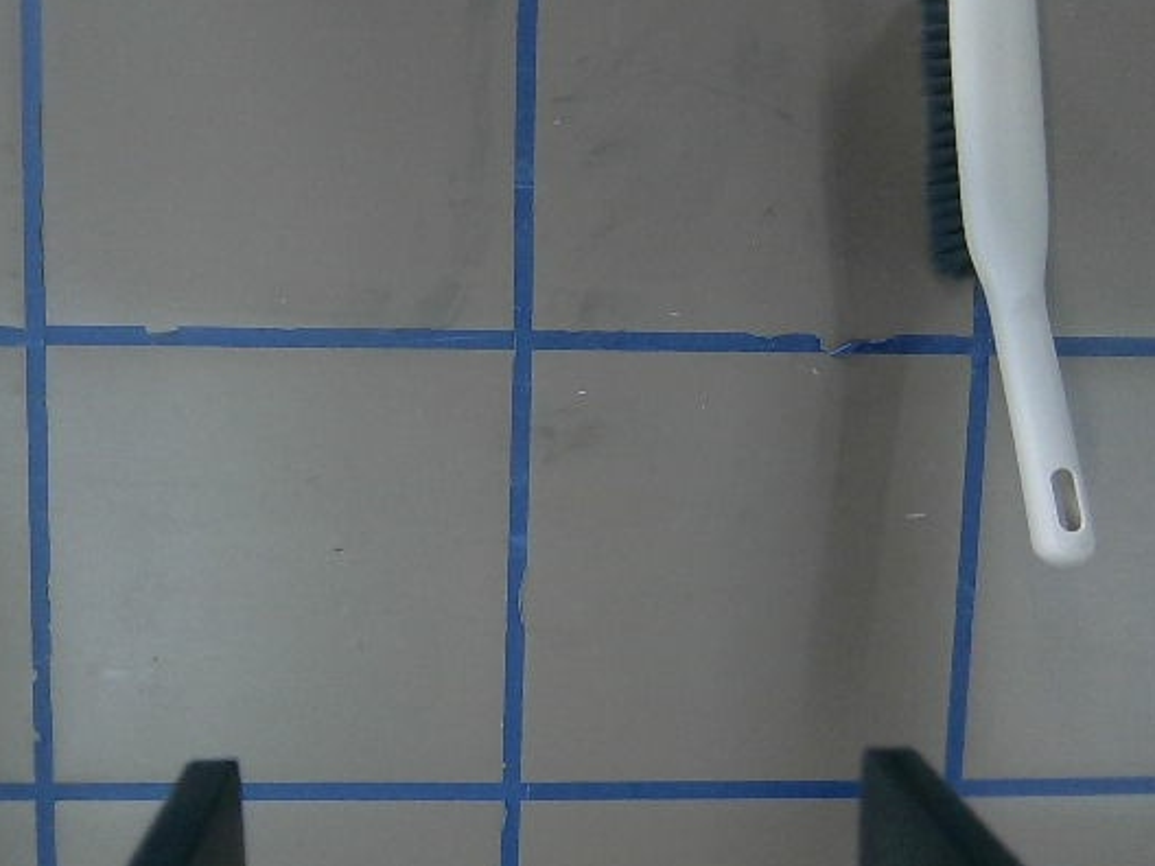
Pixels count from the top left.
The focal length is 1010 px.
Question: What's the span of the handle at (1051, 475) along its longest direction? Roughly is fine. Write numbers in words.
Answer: twelve centimetres

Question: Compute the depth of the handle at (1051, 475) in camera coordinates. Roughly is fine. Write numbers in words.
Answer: forty-five centimetres

